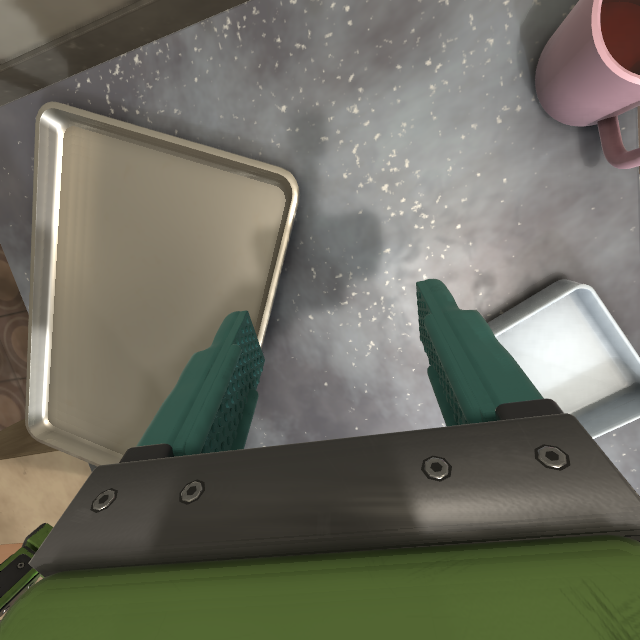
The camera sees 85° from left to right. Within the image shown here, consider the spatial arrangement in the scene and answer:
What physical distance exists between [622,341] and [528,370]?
7.0 cm

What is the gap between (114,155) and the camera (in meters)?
0.341

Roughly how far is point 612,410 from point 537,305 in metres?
0.118

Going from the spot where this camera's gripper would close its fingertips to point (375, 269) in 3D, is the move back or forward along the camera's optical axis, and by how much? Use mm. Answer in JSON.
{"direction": "forward", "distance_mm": 166}

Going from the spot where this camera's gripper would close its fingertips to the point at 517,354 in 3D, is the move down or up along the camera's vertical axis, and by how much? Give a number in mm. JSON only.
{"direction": "down", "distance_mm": 29}

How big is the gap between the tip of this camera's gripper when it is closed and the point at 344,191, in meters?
0.194

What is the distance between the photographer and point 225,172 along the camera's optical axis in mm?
323

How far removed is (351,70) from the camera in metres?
0.284

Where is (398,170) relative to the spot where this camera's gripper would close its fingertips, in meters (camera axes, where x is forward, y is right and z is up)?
(0.142, 0.060, 0.129)

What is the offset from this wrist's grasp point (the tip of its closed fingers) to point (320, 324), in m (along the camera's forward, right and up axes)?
(0.190, -0.006, -0.003)

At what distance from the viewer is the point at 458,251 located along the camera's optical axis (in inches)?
11.89

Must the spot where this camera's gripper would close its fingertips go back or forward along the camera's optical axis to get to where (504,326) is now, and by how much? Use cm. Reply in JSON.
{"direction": "forward", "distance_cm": 12.6}

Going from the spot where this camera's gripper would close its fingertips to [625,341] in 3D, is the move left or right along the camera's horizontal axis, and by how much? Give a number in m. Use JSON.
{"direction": "right", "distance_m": 0.225}

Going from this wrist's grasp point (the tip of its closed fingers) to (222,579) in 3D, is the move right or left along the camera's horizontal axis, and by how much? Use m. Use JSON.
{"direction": "left", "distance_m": 0.020}

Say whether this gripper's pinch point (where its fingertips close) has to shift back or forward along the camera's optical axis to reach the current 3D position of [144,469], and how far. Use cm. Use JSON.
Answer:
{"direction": "back", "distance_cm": 8.4}

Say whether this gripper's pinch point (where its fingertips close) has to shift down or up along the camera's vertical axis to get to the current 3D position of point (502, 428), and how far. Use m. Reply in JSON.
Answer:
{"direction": "down", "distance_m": 0.018}

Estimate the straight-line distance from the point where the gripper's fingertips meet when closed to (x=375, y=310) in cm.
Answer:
18.2

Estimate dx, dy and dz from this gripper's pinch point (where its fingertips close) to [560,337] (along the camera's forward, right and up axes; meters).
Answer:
(0.147, 0.202, -0.014)

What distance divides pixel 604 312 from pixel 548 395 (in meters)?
0.091

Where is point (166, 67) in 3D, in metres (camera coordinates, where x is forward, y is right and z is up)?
(0.312, -0.139, 0.228)
